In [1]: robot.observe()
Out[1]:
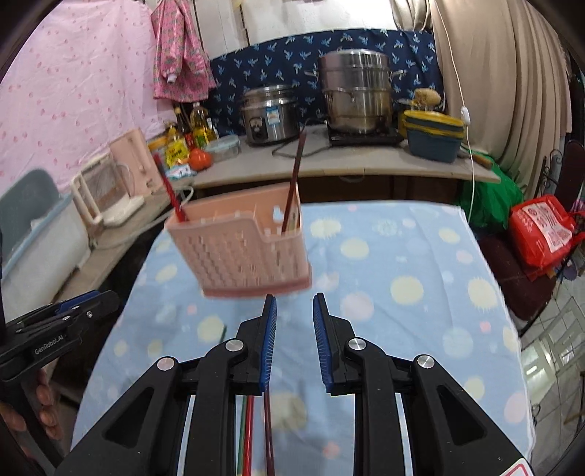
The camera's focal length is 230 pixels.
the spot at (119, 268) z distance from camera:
57.4 centimetres.
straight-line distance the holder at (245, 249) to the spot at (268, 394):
18.3 centimetres.
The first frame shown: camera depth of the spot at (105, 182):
47.8 centimetres.
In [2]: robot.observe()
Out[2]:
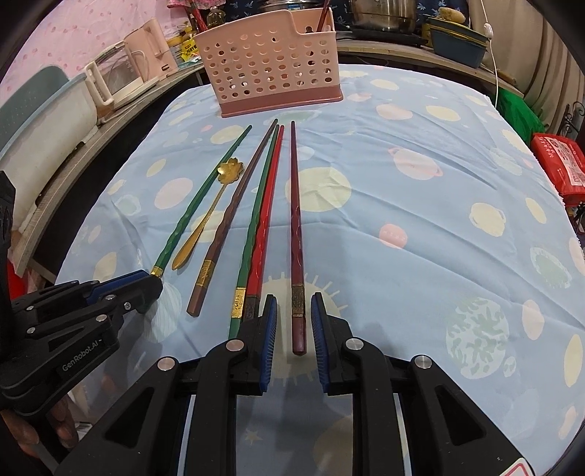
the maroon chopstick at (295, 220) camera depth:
15.8 centimetres.
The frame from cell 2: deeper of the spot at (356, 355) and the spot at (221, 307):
The spot at (221, 307).
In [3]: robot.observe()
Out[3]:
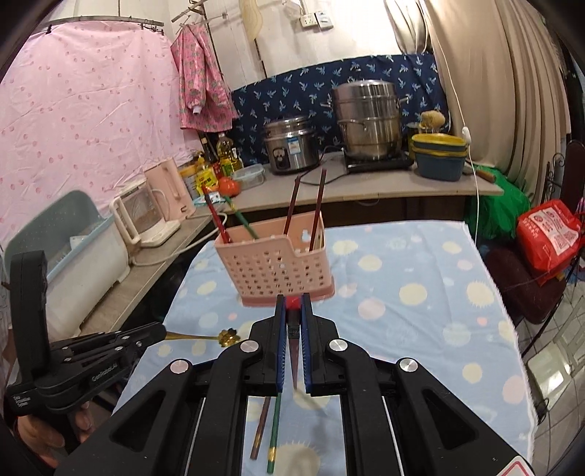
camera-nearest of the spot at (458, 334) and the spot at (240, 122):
The spot at (458, 334).
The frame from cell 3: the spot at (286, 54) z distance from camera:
95.5 centimetres.
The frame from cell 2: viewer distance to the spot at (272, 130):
23.8 centimetres.
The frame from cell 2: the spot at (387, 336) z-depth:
10.8 centimetres.
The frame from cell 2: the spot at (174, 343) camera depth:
12.4 centimetres.
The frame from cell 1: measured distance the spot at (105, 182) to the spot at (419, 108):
114.8 centimetres.
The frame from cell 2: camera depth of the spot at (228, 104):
27.7 centimetres.
